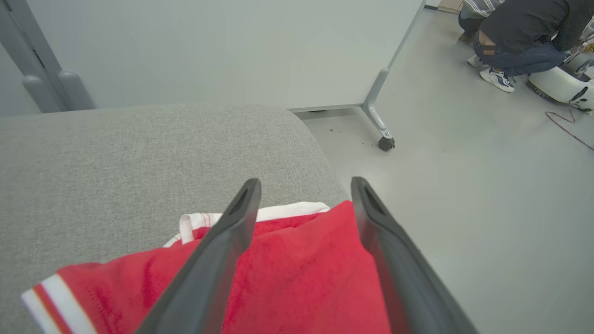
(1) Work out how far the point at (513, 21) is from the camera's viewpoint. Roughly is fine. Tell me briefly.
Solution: Roughly 1.28 m from the viewpoint.
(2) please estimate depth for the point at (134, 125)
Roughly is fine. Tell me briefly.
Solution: Looks like 0.28 m.
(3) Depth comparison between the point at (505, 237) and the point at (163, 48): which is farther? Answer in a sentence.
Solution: The point at (505, 237) sits farther back.
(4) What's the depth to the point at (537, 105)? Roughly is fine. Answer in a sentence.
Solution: It's roughly 1.57 m from the lens.
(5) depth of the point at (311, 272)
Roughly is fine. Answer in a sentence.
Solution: It's roughly 0.18 m from the lens.
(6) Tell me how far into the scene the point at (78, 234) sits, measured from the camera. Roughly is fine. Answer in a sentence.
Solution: It's 0.19 m away.
